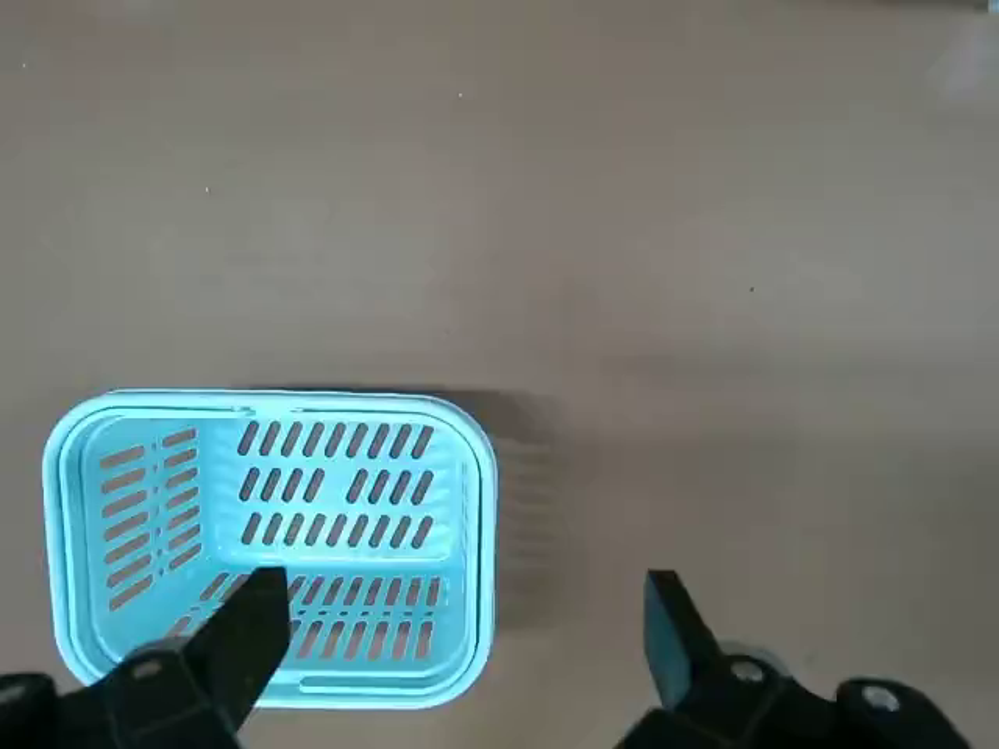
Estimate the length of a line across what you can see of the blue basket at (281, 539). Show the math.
Real size ≈ 32.5 cm
Edge pixels: (47, 546), (497, 553)
Apparent size = √((497 − 47)² + (553 − 546)²) = 450 px
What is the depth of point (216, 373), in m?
0.60
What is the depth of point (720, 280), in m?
0.59
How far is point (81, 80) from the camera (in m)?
0.56
